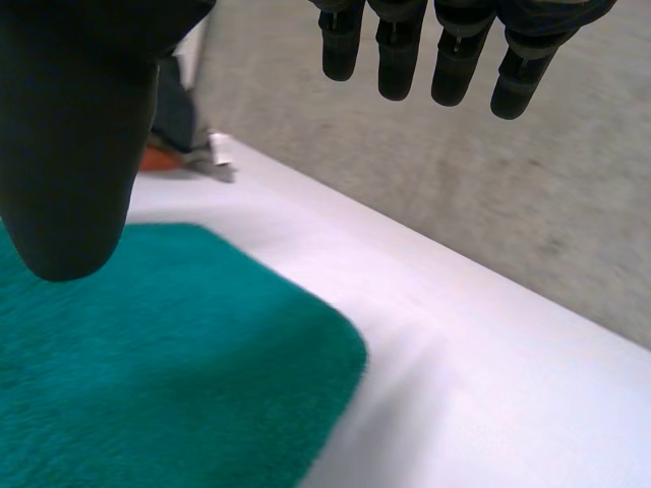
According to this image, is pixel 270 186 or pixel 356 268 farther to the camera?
pixel 270 186

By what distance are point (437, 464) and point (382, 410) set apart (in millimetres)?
42

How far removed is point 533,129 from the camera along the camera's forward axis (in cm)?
55.6

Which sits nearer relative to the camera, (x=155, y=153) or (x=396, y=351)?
(x=396, y=351)

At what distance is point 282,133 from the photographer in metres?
0.787

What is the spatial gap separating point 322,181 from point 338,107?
136 mm

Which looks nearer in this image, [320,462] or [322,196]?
[320,462]

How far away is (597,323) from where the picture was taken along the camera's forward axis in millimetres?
548

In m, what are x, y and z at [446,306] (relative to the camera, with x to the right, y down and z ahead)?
(0.130, 0.069, 0.421)

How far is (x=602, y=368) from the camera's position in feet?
1.357

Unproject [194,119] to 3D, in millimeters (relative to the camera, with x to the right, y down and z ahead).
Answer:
(-156, -148, 489)

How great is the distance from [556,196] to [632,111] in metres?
0.131

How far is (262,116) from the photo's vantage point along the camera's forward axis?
806mm

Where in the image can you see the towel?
(162, 365)

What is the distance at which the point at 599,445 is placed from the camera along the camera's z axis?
288 mm

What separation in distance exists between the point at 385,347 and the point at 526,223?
1.247 ft

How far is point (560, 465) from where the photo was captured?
0.254 meters

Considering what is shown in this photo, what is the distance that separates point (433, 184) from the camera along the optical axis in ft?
2.109
